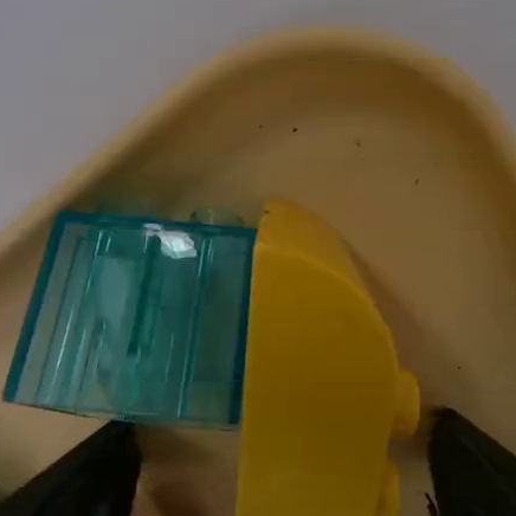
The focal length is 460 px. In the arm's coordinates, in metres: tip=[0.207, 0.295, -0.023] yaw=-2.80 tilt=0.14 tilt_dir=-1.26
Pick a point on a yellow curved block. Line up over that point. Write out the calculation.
Yellow curved block: at (323, 384)
Going straight down, the gripper lands at: (282, 438)
Offset right in the image ≈ 0.006 m
Offset up in the image ≈ 0.028 m
Image right, in the arm's axes = (cos(yaw), sin(yaw)) = (cos(-2.80), sin(-2.80)) = (-0.942, -0.335)
Image up, in the arm's axes = (-sin(yaw), cos(yaw)) = (0.335, -0.942)
Move = offset right · image right + offset up · image up = 0.006 · (-0.942, -0.335) + 0.028 · (0.335, -0.942) = (0.004, -0.028) m
Target = tip + move = (0.207, 0.295) + (0.004, -0.028) = (0.211, 0.267) m
Length of the move = √(0.004² + (-0.028)²) = 0.028 m
Already lined up (within 0.02 m)? 0.028 ≥ 0.02, so no
